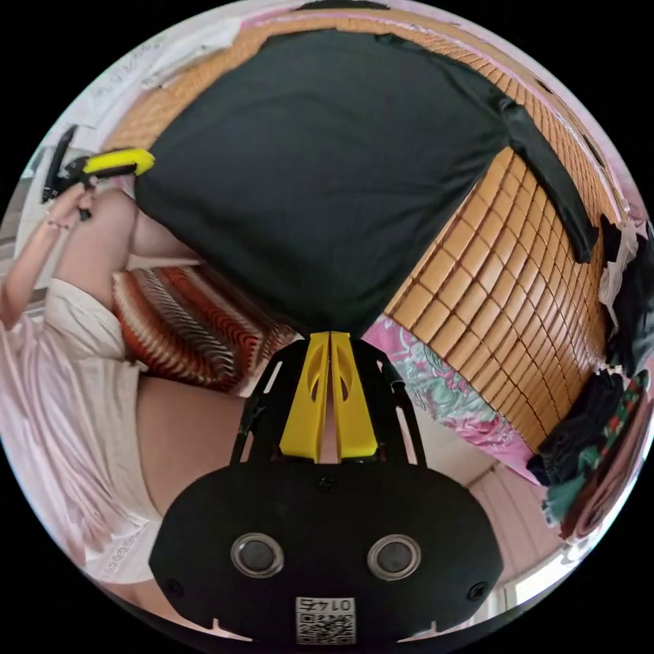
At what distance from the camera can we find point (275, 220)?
0.460 feet

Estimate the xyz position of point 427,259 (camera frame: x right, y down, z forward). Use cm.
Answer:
(10.7, -8.0, 18.1)

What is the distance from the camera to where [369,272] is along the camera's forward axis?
5.84 inches

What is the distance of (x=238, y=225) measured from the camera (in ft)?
0.470

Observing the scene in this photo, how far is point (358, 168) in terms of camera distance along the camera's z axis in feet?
0.416

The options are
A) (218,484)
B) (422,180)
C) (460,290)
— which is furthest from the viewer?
(460,290)

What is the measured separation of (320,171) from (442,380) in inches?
10.47

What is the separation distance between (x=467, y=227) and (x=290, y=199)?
196 millimetres

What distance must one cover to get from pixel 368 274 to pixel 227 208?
0.140 metres

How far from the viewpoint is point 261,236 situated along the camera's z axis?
145 mm

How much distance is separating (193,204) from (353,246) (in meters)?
0.167

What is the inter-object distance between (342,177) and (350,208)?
0.031 m

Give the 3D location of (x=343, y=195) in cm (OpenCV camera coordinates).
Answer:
(1.2, -11.4, 13.4)

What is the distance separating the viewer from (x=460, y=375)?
0.679 feet

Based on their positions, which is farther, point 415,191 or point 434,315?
point 434,315

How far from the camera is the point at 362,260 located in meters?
0.146

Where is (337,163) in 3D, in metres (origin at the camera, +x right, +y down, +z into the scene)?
(0.008, -0.146, 0.126)

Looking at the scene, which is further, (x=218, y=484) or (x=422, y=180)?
(x=422, y=180)

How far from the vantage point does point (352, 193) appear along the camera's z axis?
0.133 meters

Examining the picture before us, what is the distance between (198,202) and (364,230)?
0.537ft

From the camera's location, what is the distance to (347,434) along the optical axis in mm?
62

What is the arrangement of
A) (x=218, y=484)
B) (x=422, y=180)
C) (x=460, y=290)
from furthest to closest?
(x=460, y=290), (x=422, y=180), (x=218, y=484)

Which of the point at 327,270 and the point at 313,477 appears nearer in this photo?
the point at 313,477
